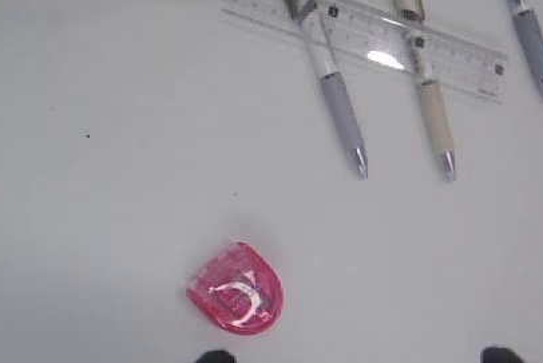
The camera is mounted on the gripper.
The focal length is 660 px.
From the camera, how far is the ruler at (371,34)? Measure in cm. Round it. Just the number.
35
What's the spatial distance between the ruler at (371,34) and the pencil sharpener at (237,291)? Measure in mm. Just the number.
154
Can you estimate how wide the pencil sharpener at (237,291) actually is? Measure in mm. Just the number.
41
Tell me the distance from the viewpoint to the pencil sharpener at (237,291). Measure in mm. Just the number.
306
